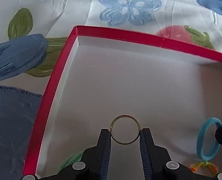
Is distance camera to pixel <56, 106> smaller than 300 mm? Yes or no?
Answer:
yes
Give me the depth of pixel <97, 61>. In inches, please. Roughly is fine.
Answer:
7
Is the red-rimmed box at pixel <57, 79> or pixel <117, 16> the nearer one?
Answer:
red-rimmed box at pixel <57, 79>
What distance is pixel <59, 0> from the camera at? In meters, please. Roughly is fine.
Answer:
0.26
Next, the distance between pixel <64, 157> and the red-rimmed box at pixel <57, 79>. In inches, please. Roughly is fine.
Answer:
3
